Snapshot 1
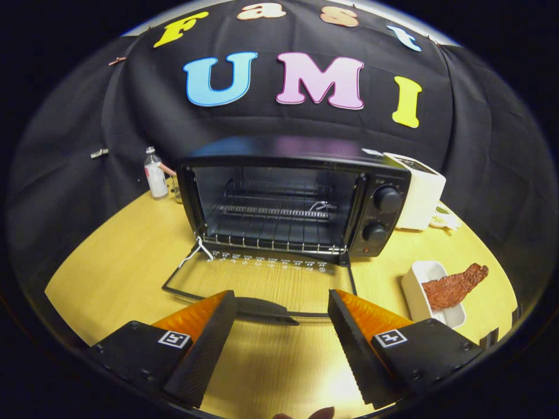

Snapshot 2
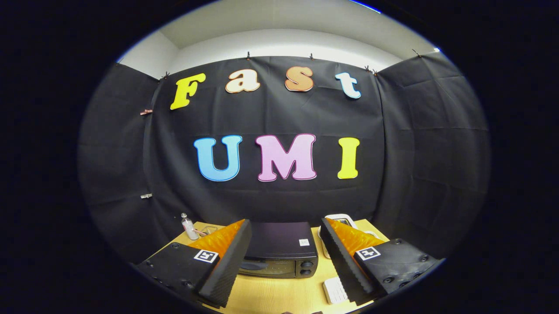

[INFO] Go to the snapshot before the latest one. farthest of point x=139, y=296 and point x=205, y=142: point x=205, y=142
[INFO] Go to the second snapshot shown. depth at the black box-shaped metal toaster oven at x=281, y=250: 34.7 centimeters
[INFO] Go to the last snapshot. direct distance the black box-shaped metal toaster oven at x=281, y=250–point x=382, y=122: 120.6 centimeters
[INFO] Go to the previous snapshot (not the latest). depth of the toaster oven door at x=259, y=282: 28.0 centimeters
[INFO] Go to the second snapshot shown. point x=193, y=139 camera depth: 83.5 centimeters
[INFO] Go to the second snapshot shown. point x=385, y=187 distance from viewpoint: 90.7 centimeters
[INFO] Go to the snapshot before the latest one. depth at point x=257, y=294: 25.9 centimeters
